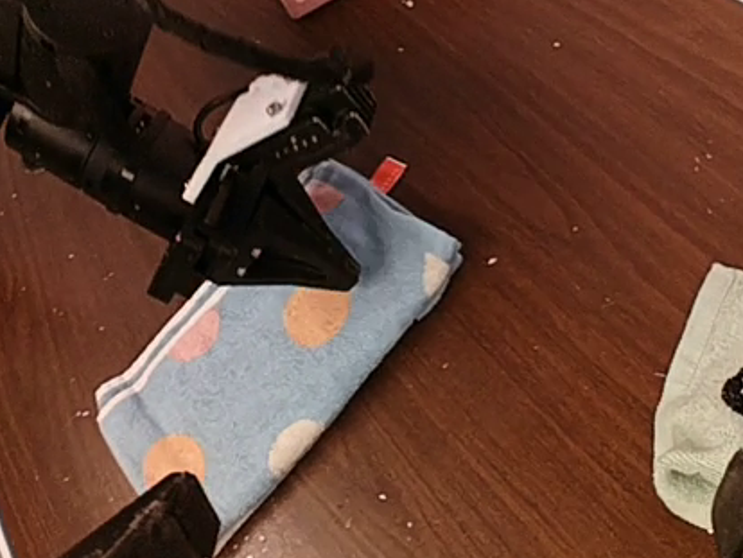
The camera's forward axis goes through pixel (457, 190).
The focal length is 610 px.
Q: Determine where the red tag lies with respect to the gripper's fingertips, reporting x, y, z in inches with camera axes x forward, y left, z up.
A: (12.6, 1.9, 2.6)
